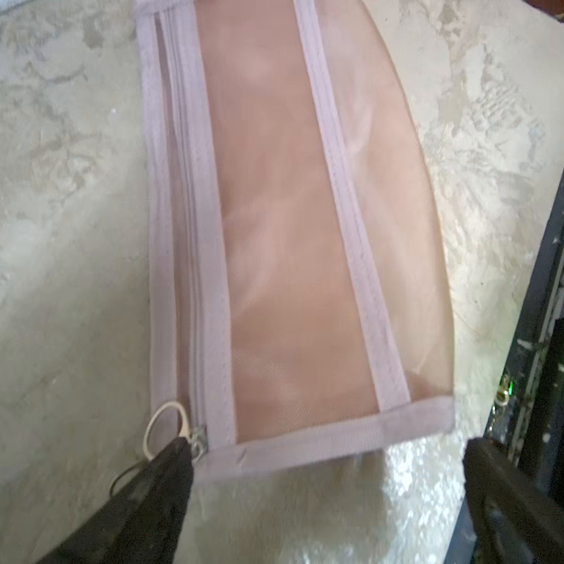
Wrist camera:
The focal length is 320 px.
Determine whether the pink pencil pouch near x=294, y=219 is positioned to the right of the gripper in the frame.
A. Yes
B. No
B

For the gripper to line up with the pink pencil pouch near x=294, y=219, what vertical move in the gripper's frame is needed?
A. down 47 mm
B. up 47 mm
B

The pink pencil pouch near x=294, y=219 — how far ahead of the fingertips along the approach axis?
A. 71 mm
B. 105 mm
A

